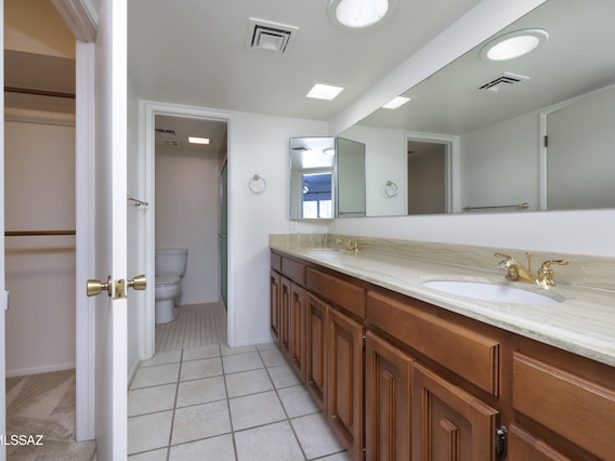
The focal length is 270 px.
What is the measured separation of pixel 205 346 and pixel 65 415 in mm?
1023

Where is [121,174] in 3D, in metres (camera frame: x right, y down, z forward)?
(-0.49, -0.15, 0.70)

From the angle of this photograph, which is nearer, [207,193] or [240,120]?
[240,120]

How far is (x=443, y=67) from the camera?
1439 mm

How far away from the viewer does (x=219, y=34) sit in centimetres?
140

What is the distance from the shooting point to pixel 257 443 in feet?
4.33

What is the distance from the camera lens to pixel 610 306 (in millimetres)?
704

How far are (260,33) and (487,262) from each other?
5.09ft

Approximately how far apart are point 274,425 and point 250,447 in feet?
0.58

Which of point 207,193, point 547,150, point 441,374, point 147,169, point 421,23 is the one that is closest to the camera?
point 441,374

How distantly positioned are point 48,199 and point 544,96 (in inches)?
110

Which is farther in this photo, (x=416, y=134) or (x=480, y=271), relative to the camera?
(x=416, y=134)

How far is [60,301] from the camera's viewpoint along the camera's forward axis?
1842 millimetres

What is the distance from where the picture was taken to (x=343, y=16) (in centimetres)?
130

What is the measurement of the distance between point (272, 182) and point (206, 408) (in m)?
1.77

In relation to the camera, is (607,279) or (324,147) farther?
(324,147)

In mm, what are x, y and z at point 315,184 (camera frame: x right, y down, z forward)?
(68, -429, 2554)

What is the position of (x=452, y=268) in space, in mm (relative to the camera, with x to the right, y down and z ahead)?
(664, 177, 1297)

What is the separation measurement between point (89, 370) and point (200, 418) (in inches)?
24.4

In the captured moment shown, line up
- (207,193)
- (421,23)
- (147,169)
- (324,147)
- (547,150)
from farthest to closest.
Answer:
1. (207,193)
2. (324,147)
3. (147,169)
4. (421,23)
5. (547,150)

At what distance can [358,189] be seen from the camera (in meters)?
2.27

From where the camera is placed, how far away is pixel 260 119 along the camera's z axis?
2462mm

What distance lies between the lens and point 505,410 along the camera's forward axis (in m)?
0.59
